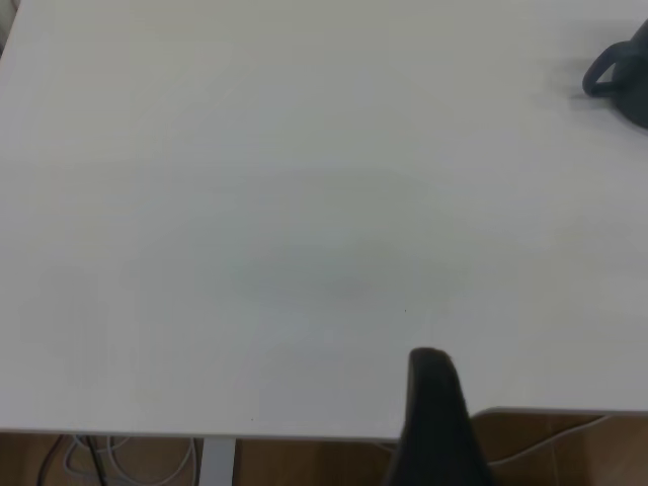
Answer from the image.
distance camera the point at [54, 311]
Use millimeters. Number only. 478
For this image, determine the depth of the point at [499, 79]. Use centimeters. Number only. 58.4
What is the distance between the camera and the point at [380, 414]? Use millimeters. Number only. 99
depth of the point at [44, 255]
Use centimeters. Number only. 49.9
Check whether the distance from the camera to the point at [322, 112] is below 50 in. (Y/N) Y.
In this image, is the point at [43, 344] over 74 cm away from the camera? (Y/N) N.
